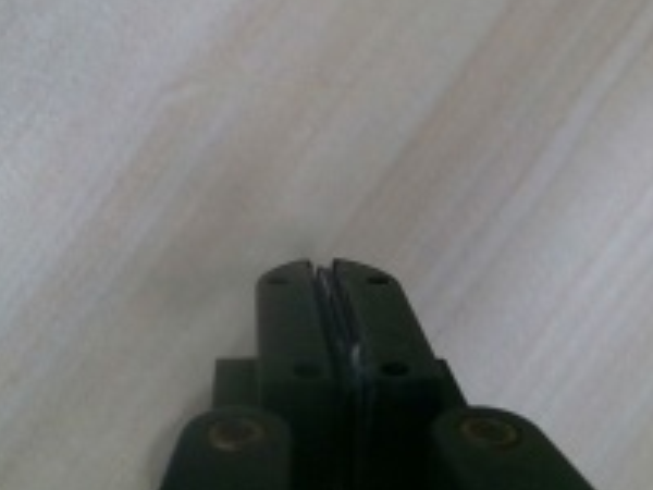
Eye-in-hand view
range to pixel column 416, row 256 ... 13.8 cm
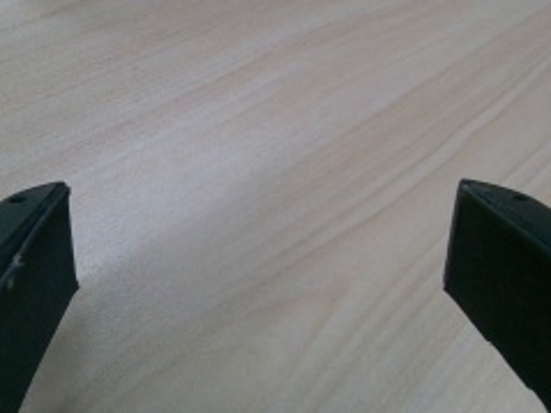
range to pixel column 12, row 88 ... 13.4 cm
